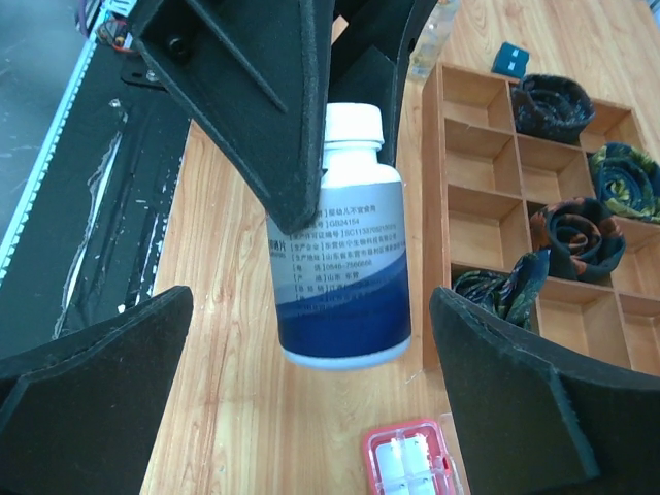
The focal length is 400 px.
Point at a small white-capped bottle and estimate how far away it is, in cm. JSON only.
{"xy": [340, 270], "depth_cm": 12.5}
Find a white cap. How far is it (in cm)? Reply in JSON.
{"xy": [349, 121], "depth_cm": 12.7}
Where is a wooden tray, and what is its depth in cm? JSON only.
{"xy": [491, 174], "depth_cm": 46.4}
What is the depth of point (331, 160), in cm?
12.7
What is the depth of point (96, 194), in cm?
37.0
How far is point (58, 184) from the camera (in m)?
0.367
